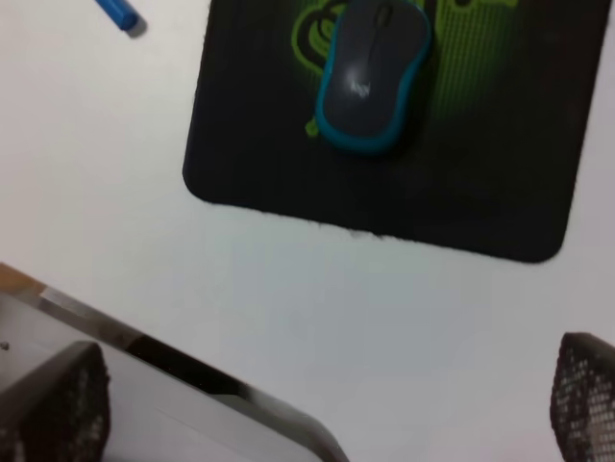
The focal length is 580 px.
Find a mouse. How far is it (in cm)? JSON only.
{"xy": [373, 74], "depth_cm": 33.6}
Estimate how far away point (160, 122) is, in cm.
40.2
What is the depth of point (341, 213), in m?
0.378
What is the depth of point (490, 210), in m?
0.362
